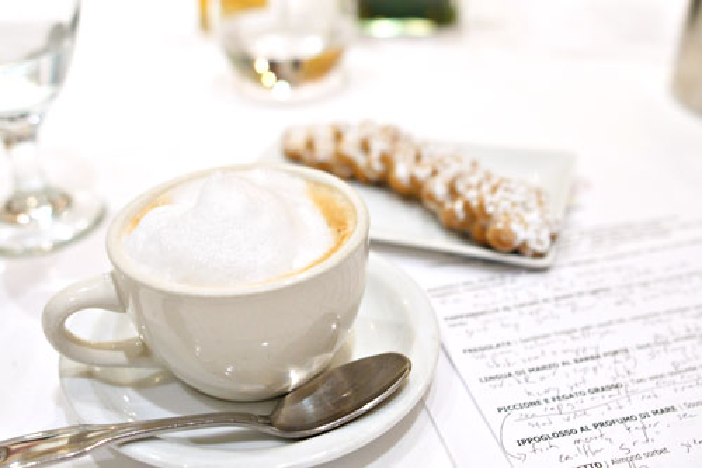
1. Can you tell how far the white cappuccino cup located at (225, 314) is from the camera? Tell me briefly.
0.366 m.
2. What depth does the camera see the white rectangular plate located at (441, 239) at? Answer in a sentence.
It's roughly 0.535 m from the lens.
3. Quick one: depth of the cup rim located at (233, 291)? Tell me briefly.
Roughly 0.361 m.
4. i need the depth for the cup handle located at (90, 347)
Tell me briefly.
Roughly 0.401 m.
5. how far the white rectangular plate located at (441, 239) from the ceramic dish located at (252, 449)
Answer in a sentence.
It comes to 0.196 m.
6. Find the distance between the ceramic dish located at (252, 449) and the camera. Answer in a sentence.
The depth is 0.376 m.
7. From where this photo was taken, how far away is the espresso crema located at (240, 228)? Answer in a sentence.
The depth is 0.379 m.
